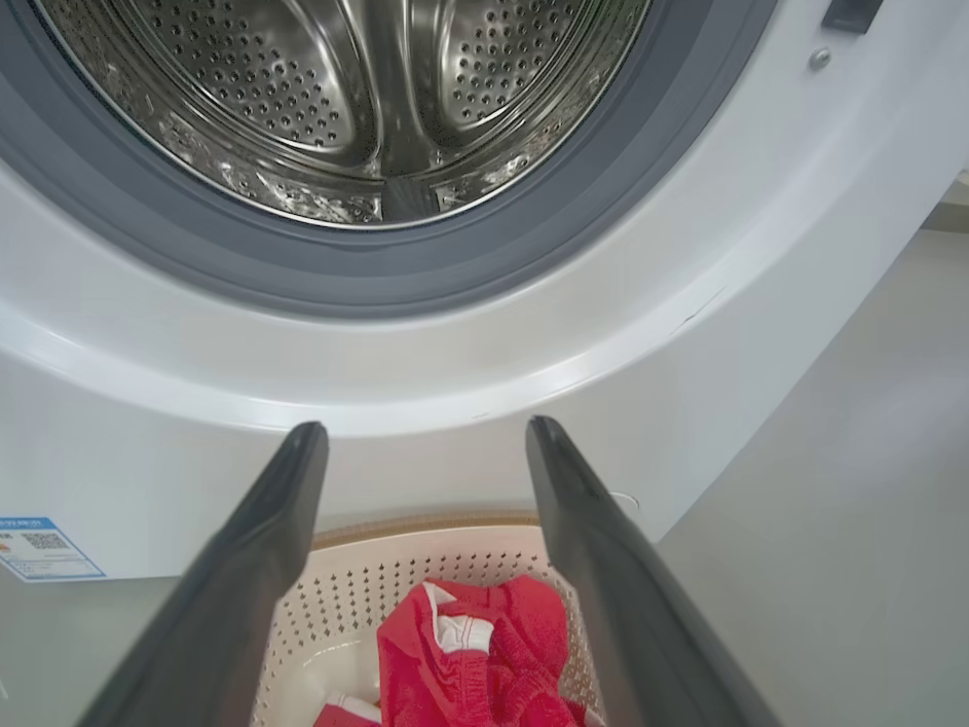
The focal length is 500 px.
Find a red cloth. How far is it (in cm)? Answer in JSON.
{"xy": [455, 684], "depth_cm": 29.8}
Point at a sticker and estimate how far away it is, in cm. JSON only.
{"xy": [30, 545], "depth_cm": 36.4}
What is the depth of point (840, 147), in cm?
22.6
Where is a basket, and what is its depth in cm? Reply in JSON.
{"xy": [368, 564], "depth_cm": 38.4}
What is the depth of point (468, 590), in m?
0.382
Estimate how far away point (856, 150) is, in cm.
22.2
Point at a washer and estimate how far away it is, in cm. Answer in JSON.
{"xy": [386, 319], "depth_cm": 30.0}
